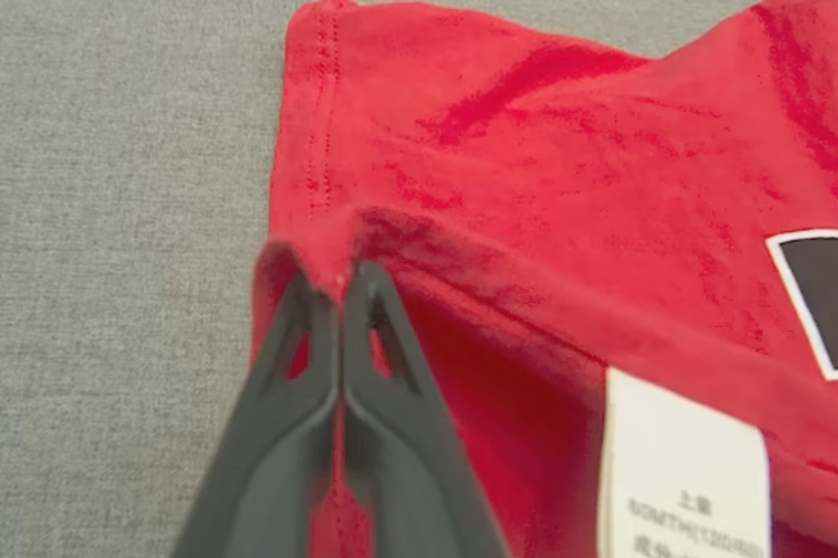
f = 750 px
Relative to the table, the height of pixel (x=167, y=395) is 0.0 centimetres.
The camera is 16.9 centimetres above the table.
